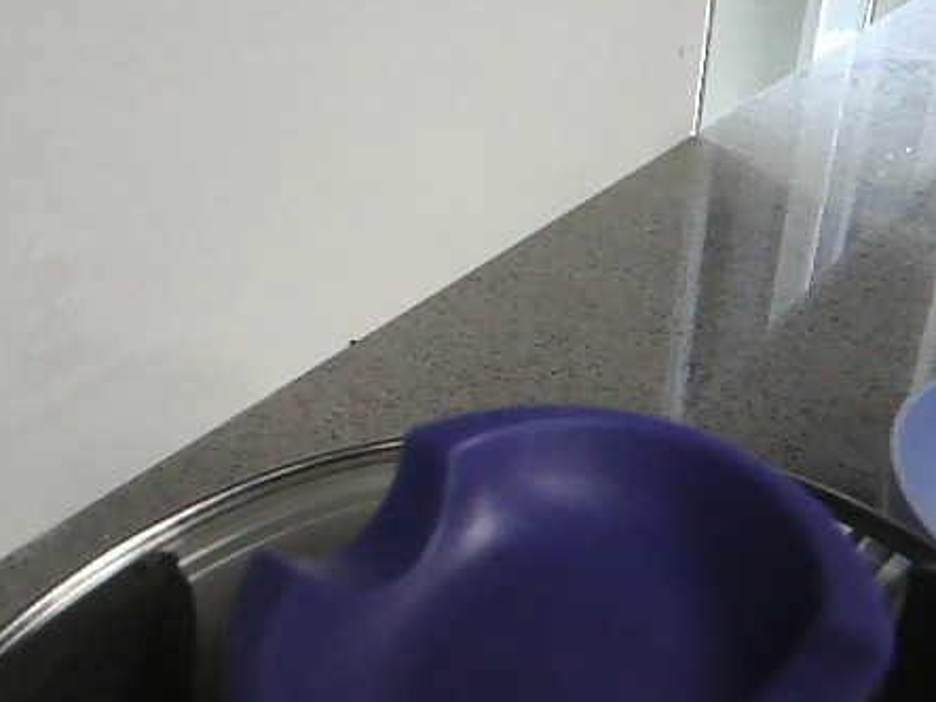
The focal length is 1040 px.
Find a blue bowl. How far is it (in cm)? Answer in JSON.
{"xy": [590, 658], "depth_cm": 10.2}
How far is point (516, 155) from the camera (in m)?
0.550
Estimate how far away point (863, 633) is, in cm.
9.9
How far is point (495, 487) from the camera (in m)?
0.117
